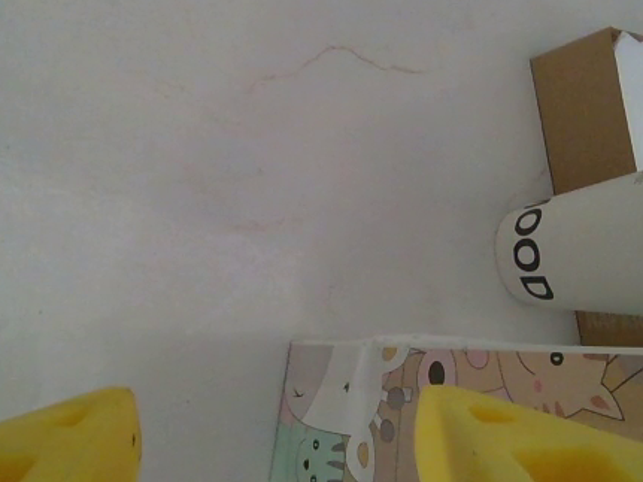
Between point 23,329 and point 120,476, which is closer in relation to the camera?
point 120,476

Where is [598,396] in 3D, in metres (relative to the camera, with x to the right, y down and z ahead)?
(0.069, 0.039, 0.157)

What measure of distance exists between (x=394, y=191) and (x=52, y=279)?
0.609 ft

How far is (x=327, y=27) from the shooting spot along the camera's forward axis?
31.2 centimetres

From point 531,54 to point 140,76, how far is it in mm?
301

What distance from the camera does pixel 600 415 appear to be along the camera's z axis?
0.156m

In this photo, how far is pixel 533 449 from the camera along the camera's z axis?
0.245 feet

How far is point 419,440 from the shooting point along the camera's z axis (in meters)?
0.097

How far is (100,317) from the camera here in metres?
0.222

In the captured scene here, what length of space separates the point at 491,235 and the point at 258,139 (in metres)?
0.171

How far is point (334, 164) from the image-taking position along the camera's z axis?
303 mm

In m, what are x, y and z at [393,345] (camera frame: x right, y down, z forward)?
(0.025, 0.038, 0.220)

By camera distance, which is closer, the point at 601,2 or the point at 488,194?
the point at 488,194

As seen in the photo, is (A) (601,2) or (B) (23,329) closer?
(B) (23,329)

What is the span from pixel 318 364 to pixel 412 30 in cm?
21.4

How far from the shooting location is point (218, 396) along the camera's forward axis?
24.9cm

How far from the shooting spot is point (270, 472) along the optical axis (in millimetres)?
260

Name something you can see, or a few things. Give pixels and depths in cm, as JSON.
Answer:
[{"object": "brown box", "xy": [581, 111], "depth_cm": 39.9}]
